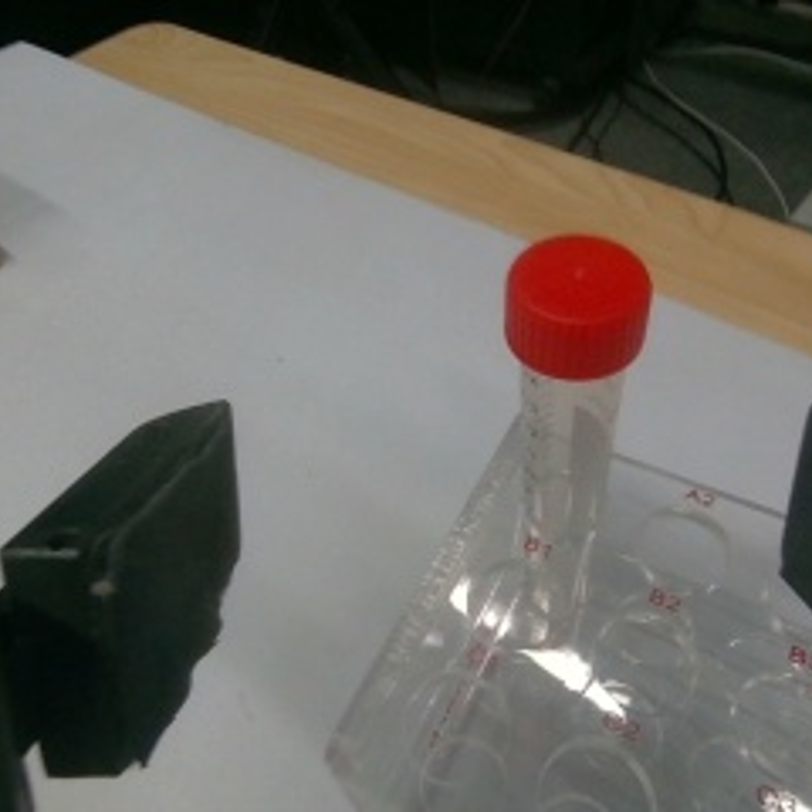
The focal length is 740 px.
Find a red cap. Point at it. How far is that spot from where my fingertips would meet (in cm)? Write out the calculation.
Where the fingertips would meet: pixel (497, 447), depth ≈ 11.2 cm
Red cap: pixel (576, 296), depth ≈ 10.1 cm
Forward = object depth − fingertip depth = 10.1 − 11.2 = -1.1 cm
Right of the fingertips ≈ 1.0 cm
Down from the fingertips ≈ -2.1 cm
Total distance = √(forward² + right² + down²) = √((-1.1)² + 1.0² + (-2.1)²) = 2.6 cm
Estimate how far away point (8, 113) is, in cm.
41.6
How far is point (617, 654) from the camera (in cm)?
12.5
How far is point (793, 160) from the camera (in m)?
1.41
